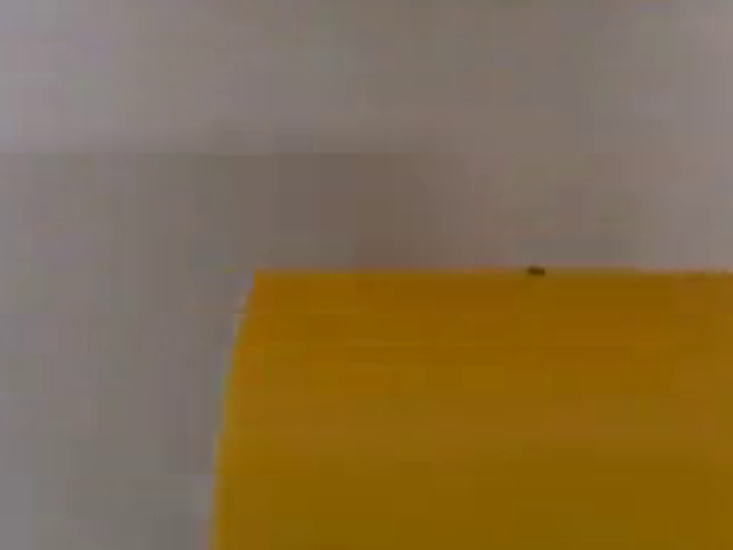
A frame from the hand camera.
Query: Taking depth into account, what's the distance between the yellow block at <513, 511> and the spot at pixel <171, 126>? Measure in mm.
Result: 46 mm
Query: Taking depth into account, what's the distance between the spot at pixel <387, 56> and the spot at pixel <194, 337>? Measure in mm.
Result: 32 mm
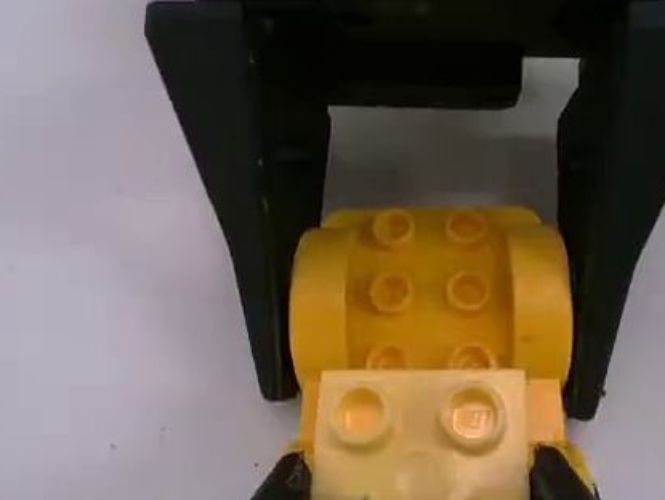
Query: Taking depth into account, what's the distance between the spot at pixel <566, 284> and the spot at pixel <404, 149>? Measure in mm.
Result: 83 mm
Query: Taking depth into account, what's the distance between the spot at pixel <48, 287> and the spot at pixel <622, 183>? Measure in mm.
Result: 145 mm
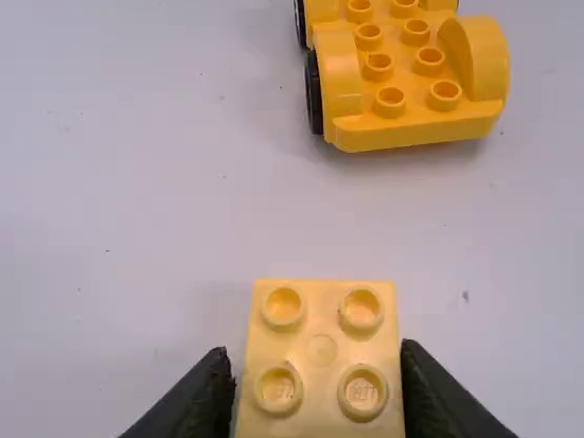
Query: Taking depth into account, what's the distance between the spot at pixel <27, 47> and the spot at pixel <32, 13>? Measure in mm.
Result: 27 mm
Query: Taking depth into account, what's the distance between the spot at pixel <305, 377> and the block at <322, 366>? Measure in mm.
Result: 4 mm
